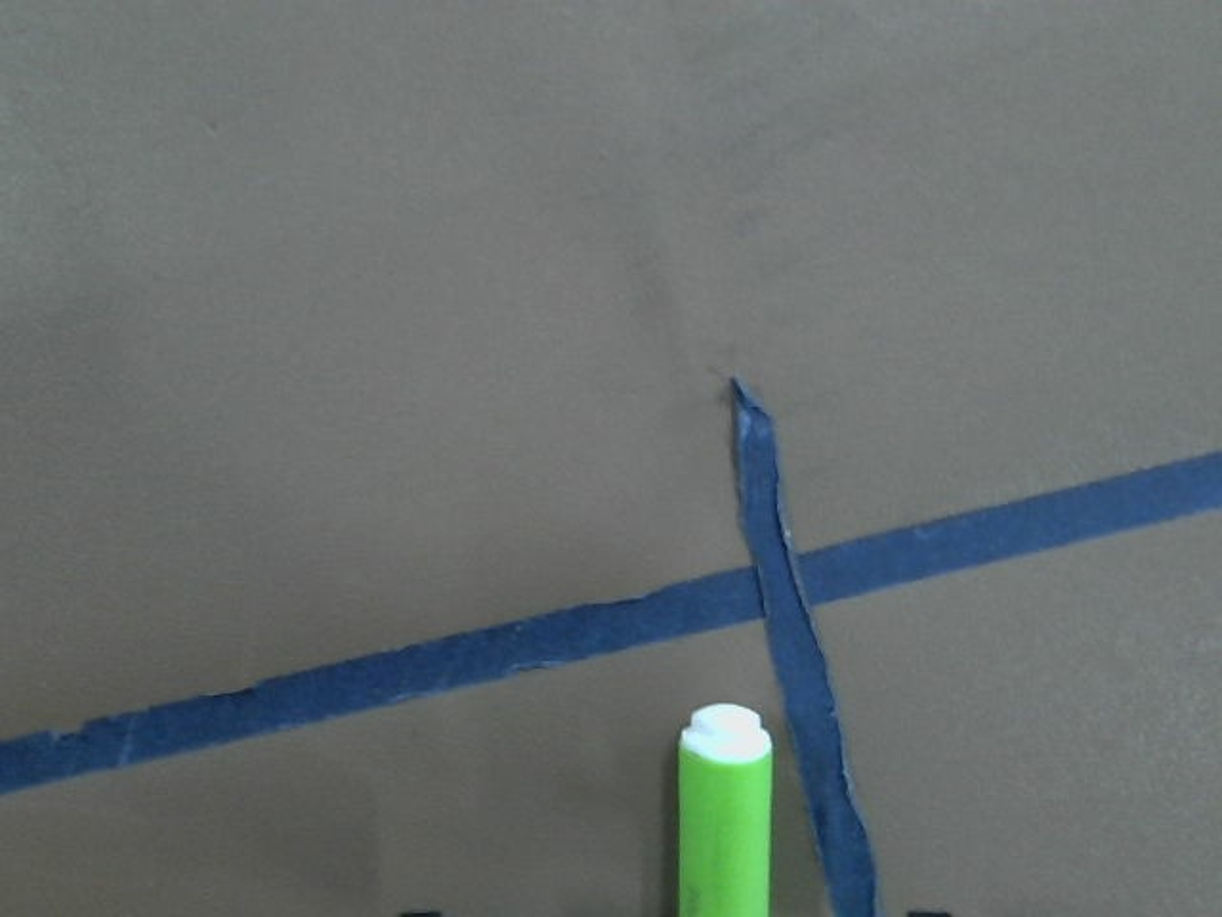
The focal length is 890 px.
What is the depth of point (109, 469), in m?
0.165
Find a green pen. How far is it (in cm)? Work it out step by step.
Pixel: (722, 746)
Edges: (680, 810), (770, 810)
Apparent size = 770 - 680 = 90 px
Physical size ≈ 1.6 cm
Depth = focal length * physical size / apparent size = 890 * 1.6 / 90 = 15.8 cm
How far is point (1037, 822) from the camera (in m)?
0.163
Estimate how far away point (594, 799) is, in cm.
16.5
